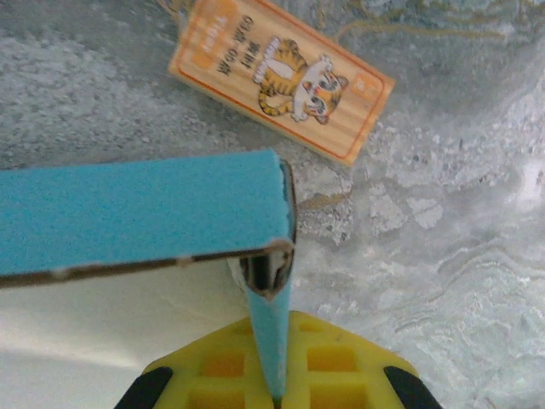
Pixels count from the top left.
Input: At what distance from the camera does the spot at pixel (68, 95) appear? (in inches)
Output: Approximately 3.9 in.
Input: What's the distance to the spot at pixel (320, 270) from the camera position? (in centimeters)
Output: Approximately 12.8 cm.
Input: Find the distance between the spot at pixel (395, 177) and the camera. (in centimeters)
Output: Approximately 12.3 cm.
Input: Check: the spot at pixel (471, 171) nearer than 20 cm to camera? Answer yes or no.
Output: Yes.
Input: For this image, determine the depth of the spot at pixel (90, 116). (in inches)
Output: Approximately 4.0 in.
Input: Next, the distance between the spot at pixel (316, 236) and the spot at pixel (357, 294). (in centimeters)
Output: Approximately 3.2 cm.
